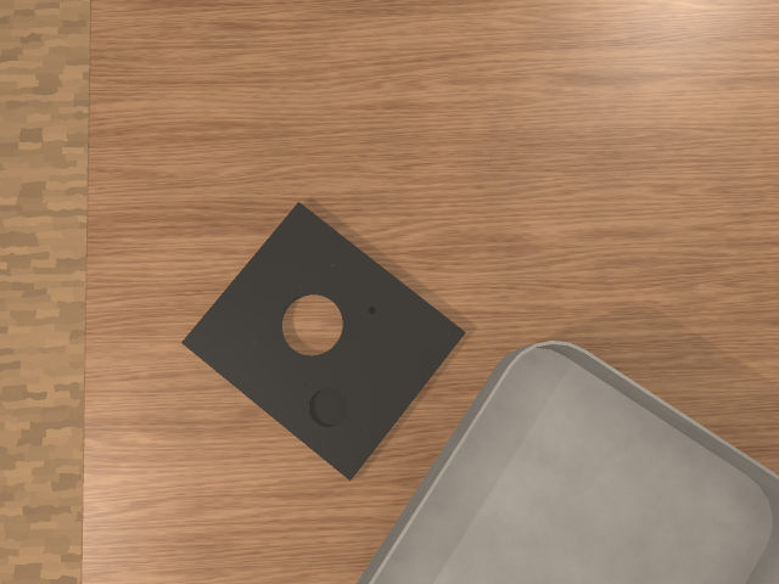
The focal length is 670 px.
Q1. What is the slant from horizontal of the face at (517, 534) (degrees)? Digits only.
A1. 0

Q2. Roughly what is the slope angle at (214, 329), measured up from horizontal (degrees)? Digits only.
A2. 0

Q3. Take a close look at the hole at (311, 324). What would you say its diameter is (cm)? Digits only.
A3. 4.8

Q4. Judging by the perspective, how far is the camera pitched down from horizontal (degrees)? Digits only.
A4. 82

